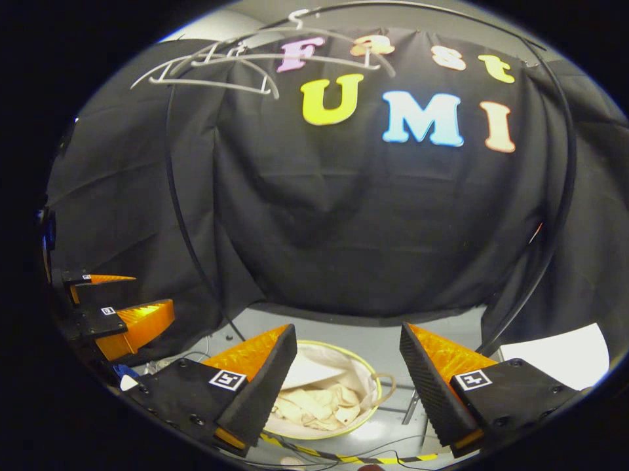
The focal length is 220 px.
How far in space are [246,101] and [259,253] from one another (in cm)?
85.0

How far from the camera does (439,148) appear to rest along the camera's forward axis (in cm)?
64.6

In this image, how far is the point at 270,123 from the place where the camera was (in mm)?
789

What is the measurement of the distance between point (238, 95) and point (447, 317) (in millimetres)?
1764

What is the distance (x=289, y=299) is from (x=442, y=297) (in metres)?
0.812

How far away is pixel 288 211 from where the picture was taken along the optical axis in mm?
860

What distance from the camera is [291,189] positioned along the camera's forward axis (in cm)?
81.1

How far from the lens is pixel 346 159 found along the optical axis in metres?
0.750

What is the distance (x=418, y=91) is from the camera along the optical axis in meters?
0.596

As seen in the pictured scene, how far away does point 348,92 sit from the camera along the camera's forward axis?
0.669m

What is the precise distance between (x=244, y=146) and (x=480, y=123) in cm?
102.7

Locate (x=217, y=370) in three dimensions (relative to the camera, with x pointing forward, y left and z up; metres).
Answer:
(0.077, 0.053, -0.075)

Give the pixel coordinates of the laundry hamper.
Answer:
(365, 369)

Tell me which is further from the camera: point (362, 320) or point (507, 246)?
point (362, 320)

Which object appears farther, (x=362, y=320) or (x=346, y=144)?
(x=362, y=320)

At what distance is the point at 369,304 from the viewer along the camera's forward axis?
965mm

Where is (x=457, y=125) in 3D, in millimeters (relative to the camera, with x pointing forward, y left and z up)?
(591, -546, 522)
